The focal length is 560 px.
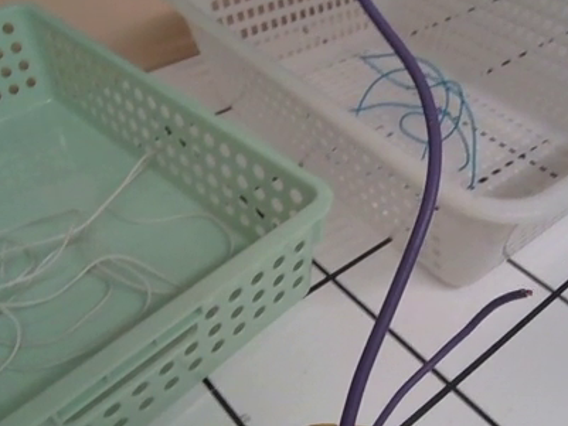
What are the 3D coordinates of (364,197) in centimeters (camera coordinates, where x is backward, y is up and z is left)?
(-35.7, 1.0, -5.2)

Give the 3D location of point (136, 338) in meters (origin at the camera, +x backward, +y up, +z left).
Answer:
(-0.225, -0.050, 0.058)

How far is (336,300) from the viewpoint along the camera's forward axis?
0.34 meters

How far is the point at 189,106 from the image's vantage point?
348 millimetres

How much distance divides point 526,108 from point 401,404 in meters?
0.30

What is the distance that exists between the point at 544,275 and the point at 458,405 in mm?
116

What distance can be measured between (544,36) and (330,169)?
224mm

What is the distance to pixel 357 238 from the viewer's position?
374 mm

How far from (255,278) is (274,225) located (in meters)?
0.06

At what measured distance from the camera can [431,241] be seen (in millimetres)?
313

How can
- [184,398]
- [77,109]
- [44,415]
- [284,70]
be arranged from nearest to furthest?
[44,415] < [184,398] < [284,70] < [77,109]

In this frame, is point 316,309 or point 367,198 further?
point 367,198

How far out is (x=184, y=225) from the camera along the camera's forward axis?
38.6cm

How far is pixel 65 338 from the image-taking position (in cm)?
32.4

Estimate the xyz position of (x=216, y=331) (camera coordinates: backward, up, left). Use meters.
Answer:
(-0.281, -0.060, 0.034)

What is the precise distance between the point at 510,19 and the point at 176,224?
0.32 m

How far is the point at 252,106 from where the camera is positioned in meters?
0.43

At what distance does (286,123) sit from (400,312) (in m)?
0.15

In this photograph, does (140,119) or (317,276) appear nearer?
(317,276)

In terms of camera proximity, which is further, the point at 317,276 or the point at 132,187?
the point at 132,187

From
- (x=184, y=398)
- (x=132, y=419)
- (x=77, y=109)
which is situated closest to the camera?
(x=132, y=419)

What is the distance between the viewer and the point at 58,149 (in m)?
0.45

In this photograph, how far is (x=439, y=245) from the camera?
307 mm
